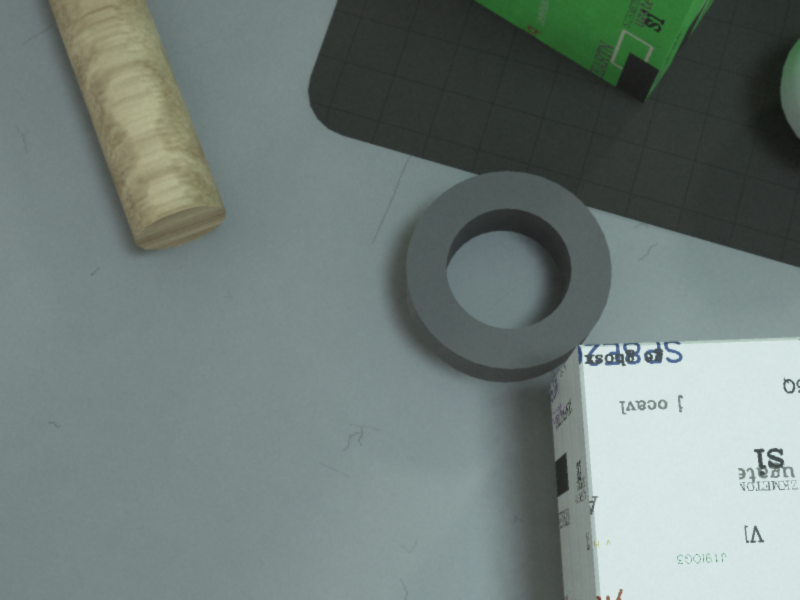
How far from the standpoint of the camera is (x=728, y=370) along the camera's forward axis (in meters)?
0.257

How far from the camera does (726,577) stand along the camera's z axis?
0.809 feet

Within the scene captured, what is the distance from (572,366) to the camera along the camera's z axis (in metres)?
0.268

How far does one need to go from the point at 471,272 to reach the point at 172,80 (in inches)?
3.77

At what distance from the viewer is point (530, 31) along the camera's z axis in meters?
0.333

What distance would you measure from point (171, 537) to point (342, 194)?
0.337 ft

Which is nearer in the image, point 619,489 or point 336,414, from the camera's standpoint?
point 619,489

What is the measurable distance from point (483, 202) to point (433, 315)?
0.033 metres

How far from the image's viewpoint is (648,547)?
248 mm

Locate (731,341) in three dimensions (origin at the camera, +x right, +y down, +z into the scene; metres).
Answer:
(0.073, 0.009, 0.259)

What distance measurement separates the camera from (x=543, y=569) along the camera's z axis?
0.299 meters

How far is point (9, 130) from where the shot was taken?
0.329 meters

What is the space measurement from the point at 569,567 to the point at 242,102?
15.6cm

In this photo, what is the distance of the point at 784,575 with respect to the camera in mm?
246

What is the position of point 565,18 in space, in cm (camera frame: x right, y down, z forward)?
(4.5, -7.6, 31.5)

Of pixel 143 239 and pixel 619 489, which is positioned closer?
pixel 619 489

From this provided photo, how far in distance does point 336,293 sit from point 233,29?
0.277 ft

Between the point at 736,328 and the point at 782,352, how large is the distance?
57 millimetres

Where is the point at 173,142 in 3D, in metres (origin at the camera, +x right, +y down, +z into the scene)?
(-0.059, -0.041, 0.303)

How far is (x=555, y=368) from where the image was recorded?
31.2cm
